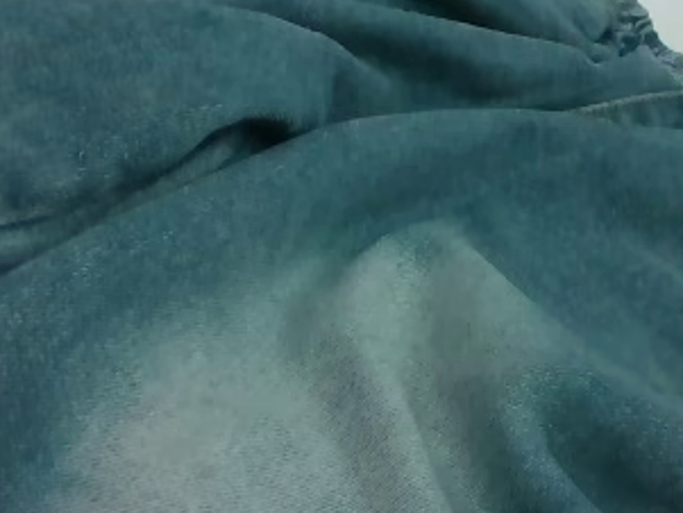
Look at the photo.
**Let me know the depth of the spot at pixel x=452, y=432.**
32.7 cm.

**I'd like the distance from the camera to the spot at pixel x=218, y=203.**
31.4 cm.

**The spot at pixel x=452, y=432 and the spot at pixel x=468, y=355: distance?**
2.4 cm.

